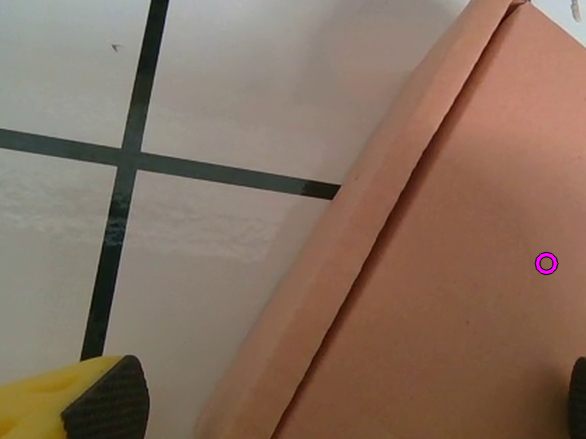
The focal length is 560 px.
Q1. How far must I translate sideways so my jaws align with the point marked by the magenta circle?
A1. 3.4 centimetres right

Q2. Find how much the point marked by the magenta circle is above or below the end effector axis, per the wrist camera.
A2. 1.6 centimetres up

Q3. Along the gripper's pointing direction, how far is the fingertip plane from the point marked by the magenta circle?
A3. about 1.2 centimetres

